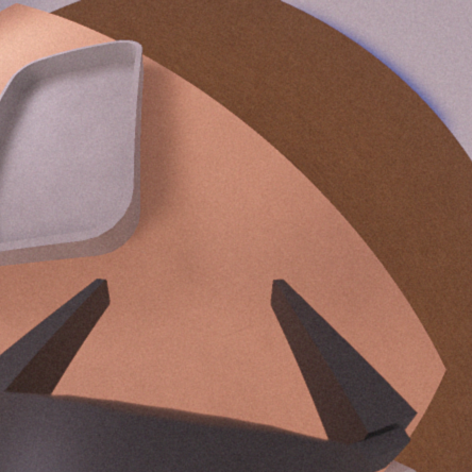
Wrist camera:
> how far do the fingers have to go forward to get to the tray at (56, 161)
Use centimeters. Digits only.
12.3
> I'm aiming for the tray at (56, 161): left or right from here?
left
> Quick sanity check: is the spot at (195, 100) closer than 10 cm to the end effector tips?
No.
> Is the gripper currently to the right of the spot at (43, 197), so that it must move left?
Yes.
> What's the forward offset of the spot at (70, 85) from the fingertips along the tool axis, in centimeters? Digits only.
20.0
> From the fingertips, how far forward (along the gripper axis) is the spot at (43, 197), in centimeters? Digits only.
9.8
